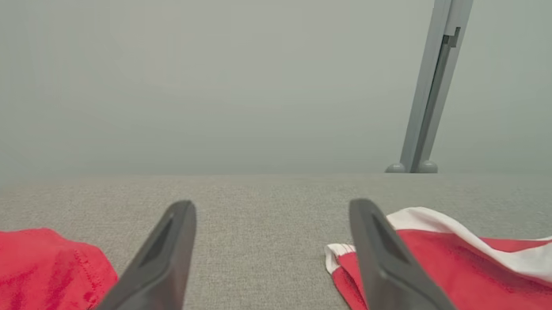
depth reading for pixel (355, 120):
74 cm
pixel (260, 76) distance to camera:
69 cm
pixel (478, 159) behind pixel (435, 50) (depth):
11 cm
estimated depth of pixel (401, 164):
80 cm
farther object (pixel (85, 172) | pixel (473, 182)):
pixel (85, 172)
